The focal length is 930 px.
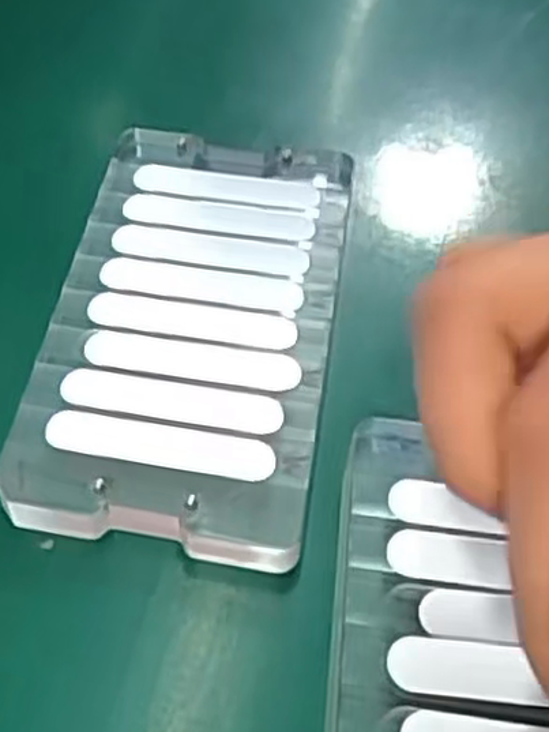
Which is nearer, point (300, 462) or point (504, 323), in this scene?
point (504, 323)

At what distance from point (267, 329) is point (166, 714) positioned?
92 mm

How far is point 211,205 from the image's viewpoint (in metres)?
0.250

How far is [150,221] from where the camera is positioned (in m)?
0.246

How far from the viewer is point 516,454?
128 millimetres

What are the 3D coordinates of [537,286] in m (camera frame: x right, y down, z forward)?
(0.039, -0.012, 0.143)

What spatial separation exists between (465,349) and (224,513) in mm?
76

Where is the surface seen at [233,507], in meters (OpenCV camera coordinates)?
(-0.009, 0.030, 0.198)

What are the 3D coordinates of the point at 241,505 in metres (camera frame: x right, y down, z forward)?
(-0.007, 0.030, 0.199)

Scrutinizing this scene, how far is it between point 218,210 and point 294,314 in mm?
40

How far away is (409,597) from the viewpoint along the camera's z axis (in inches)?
7.44

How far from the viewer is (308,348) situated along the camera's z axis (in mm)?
223

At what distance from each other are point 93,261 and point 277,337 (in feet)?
0.174

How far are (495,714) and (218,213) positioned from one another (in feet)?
0.456

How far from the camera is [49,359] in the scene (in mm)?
218

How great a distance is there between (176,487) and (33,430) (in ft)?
0.117

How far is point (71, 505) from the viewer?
196 millimetres

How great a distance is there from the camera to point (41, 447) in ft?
0.668

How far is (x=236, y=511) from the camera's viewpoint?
0.648 feet
